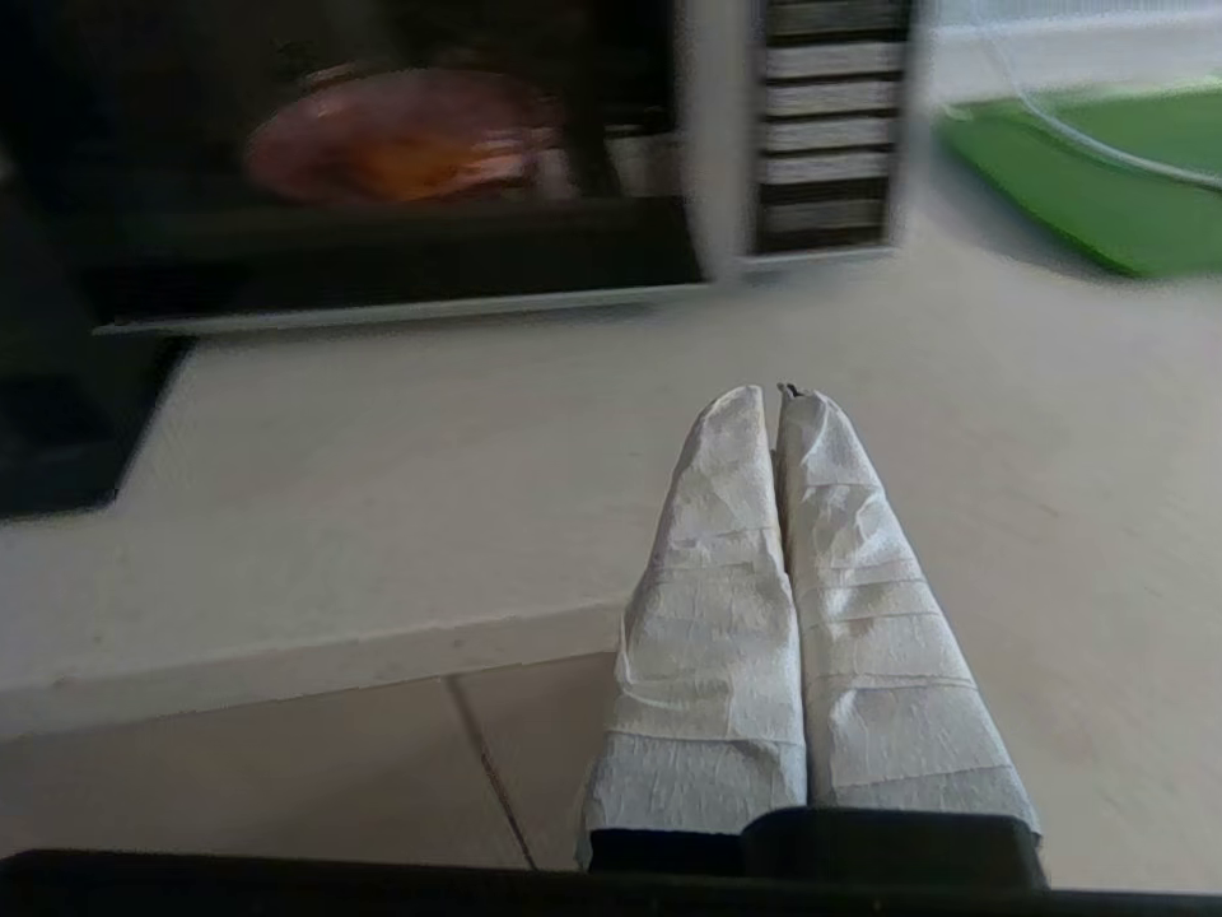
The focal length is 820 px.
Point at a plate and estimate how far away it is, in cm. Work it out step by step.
Position in the image: (405, 133)
Edge pixels: (245, 150), (554, 123)
Size in the image = √((554 − 245)² + (150 − 123)²) = 310 px
Real size ≈ 15.9 cm
Depth = focal length × real size ÷ size in the image = 820 × 15.9 ÷ 310 = 42.1 cm
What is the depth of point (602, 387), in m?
0.489
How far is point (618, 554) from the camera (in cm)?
40.1
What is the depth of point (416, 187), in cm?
44.3
